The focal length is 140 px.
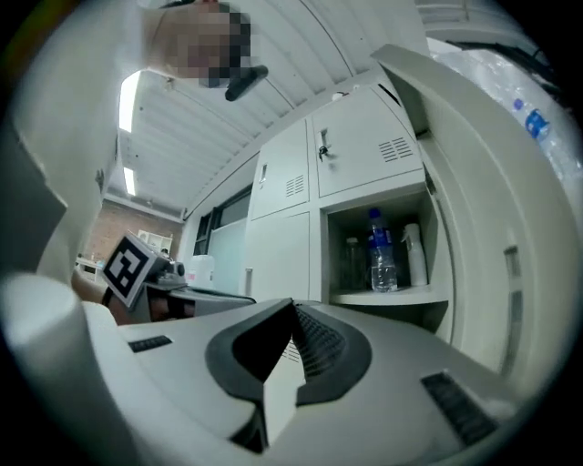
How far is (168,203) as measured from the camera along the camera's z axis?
3101 millimetres

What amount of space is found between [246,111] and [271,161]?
1386 mm

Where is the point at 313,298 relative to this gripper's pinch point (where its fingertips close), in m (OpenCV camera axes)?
(0.053, 0.094, 0.173)

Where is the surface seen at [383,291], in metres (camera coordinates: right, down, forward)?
(0.226, 0.150, 0.291)

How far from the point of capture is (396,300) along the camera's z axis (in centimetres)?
22.5

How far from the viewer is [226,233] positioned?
7.520ft

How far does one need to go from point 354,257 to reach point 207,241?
9.885 feet

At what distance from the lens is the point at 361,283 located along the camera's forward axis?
1.391 feet

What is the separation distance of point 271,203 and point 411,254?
1.612 feet

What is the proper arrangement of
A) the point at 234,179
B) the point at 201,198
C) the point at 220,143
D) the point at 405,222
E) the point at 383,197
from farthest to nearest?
the point at 201,198, the point at 234,179, the point at 220,143, the point at 405,222, the point at 383,197

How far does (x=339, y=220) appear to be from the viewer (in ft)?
1.484

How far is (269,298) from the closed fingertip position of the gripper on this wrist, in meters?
0.284

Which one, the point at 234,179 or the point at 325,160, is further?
the point at 234,179

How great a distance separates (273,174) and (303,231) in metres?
0.289

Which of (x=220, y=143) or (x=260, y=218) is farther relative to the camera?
(x=220, y=143)

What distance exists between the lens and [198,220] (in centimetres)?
335.7

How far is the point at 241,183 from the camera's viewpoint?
7.089ft

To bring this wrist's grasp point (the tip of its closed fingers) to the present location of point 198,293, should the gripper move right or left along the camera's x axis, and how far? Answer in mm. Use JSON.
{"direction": "left", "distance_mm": 112}

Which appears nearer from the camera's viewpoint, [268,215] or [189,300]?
[189,300]

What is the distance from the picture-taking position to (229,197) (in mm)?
2569

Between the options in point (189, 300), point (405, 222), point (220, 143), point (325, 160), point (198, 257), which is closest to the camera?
point (189, 300)

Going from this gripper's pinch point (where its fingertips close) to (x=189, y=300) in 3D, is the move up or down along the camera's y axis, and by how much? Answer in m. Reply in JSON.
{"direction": "down", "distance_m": 0.022}

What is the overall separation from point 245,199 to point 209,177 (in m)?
0.934

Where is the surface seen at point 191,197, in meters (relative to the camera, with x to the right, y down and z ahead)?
(-2.501, -0.863, 2.922)

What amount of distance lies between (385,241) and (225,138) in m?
2.168

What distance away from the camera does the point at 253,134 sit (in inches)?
61.47

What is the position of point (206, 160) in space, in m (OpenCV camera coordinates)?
(-1.431, -1.184, 1.920)
